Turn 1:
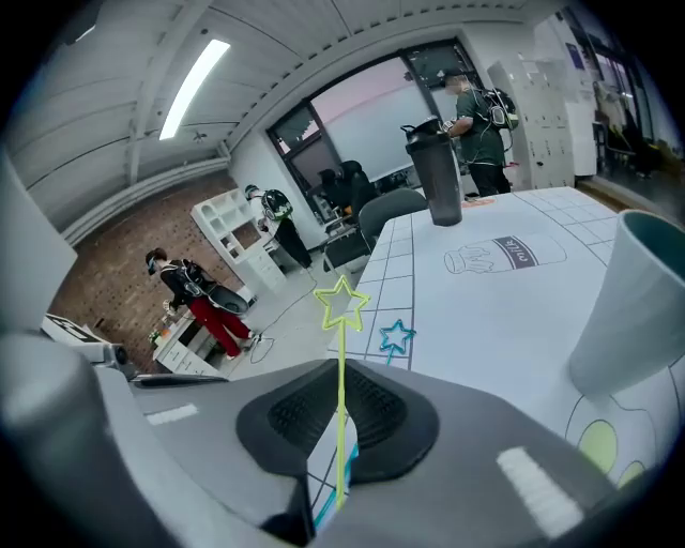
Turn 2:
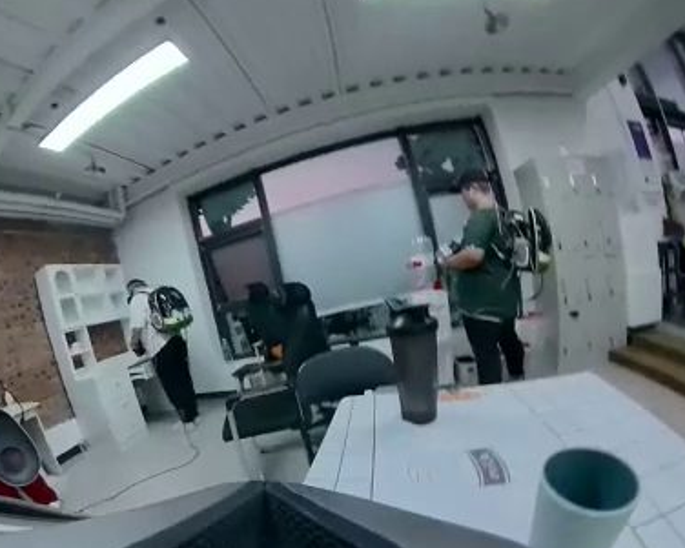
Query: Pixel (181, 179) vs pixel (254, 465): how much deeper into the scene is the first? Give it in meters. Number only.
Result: 1.38
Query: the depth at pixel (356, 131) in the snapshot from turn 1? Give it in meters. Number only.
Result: 2.00
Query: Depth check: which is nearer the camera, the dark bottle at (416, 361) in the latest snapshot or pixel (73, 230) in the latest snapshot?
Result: dark bottle at (416, 361) in the latest snapshot
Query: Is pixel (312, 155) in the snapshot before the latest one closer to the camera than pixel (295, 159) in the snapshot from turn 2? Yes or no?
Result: Yes
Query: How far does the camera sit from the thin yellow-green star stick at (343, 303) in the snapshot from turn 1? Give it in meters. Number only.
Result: 1.58
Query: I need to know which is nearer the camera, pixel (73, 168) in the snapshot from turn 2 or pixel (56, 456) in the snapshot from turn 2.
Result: pixel (56, 456) in the snapshot from turn 2
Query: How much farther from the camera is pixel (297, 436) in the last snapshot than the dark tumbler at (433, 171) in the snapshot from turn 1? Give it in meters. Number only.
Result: 1.53
